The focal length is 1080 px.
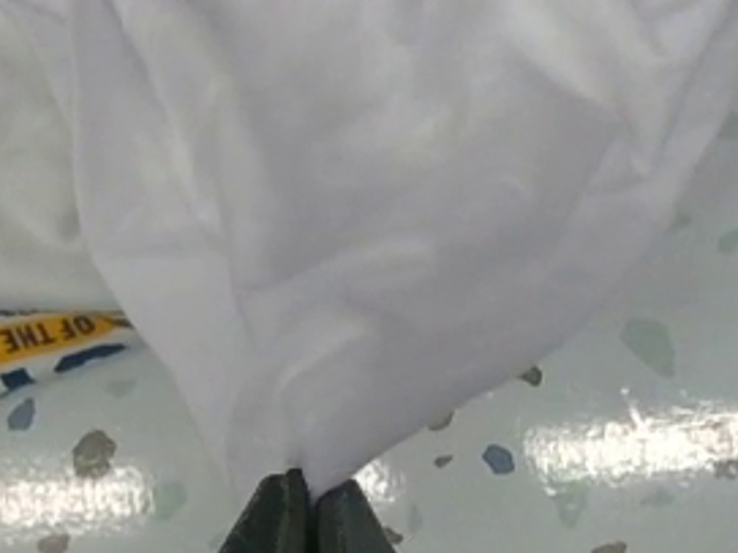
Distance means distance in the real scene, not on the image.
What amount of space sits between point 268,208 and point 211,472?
0.135 m

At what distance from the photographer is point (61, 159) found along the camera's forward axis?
262 millimetres

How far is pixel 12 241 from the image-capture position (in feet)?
0.892

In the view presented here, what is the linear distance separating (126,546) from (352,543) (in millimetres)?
218

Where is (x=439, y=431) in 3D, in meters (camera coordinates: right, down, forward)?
(0.020, 0.045, 0.307)

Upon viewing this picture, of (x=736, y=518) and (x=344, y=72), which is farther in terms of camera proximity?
(x=736, y=518)

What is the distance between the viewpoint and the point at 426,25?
22.5 centimetres

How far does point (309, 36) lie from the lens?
221 mm

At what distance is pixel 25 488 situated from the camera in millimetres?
312

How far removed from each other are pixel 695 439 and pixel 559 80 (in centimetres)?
12.9

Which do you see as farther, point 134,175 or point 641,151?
point 641,151

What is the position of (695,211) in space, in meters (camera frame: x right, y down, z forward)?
(0.089, -0.017, 0.299)

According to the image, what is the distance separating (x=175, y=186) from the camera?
0.653 feet

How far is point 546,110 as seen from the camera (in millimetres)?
219

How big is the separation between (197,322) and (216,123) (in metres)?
0.038

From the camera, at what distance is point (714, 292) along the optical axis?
0.987 feet

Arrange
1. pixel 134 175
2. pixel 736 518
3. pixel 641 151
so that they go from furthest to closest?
pixel 736 518 → pixel 641 151 → pixel 134 175

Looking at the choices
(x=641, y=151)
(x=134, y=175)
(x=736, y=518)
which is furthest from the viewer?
(x=736, y=518)

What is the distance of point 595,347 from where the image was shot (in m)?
0.303

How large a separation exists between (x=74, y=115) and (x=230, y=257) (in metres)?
0.039

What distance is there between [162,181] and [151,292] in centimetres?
2.1

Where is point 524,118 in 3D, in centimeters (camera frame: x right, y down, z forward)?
(3.0, -3.1, 21.6)
